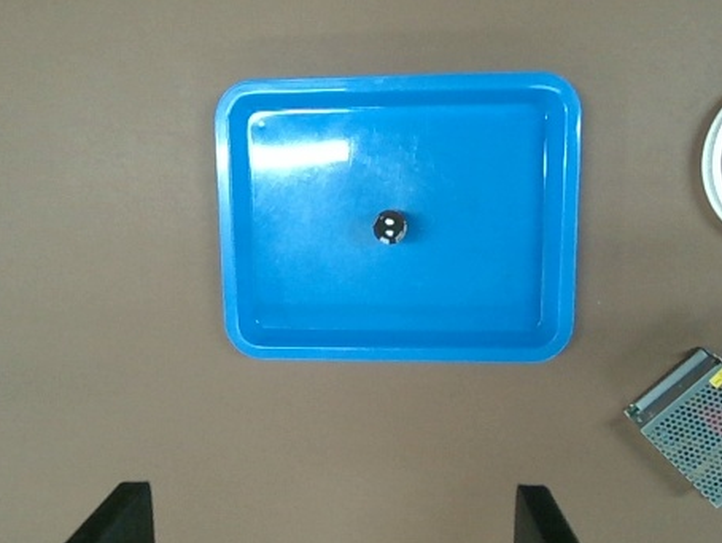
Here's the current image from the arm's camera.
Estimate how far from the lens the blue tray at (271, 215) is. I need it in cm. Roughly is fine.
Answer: 61 cm
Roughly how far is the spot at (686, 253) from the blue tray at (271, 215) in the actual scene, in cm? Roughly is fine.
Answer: 40 cm
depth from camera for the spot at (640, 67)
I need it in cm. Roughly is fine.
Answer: 56 cm
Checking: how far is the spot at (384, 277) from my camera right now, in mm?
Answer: 608 mm
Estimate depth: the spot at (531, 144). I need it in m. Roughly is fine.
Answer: 0.58 m
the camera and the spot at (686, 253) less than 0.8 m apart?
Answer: Yes
